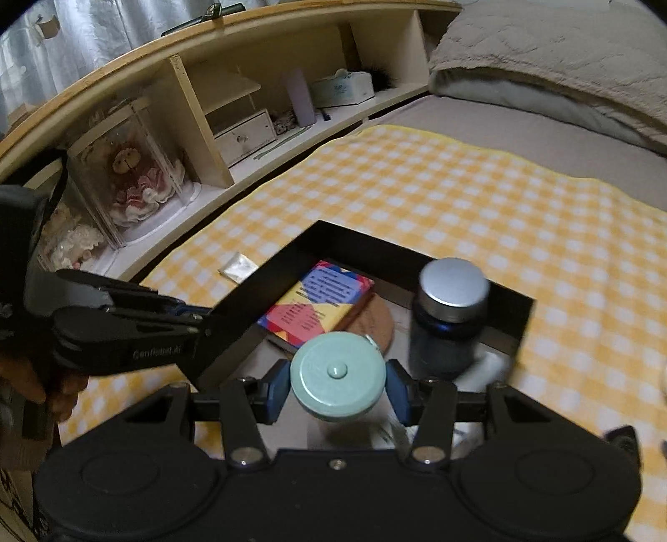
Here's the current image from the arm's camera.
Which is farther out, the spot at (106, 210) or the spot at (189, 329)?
The spot at (106, 210).

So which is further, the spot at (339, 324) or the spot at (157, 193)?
The spot at (157, 193).

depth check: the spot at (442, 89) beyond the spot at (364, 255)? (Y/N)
Y.

